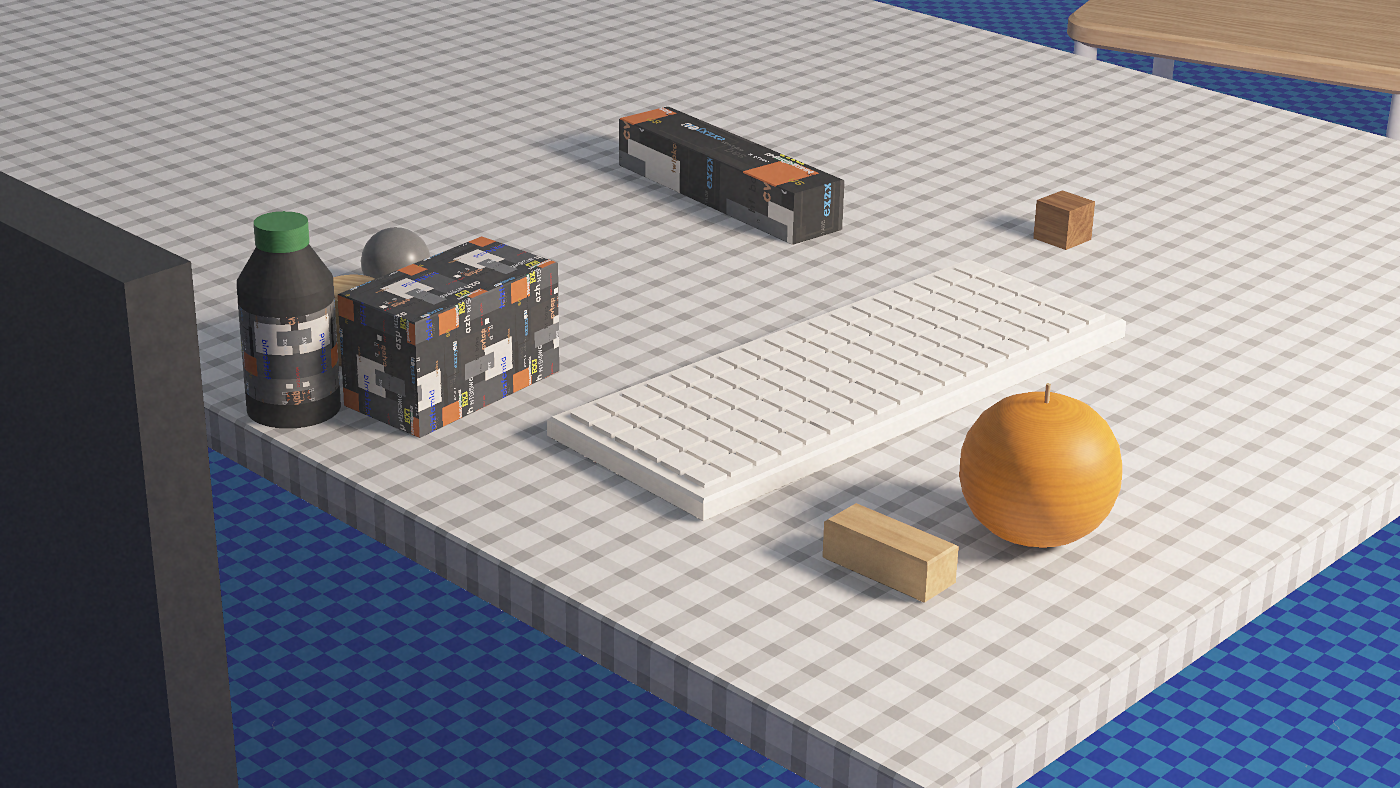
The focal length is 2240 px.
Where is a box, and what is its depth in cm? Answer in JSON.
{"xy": [449, 335], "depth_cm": 125.8}
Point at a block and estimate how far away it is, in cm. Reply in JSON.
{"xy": [890, 552], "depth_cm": 111.6}
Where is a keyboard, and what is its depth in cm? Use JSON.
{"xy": [831, 386], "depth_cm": 129.5}
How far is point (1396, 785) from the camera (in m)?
2.087
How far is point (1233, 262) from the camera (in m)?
1.517
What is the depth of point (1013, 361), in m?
1.336
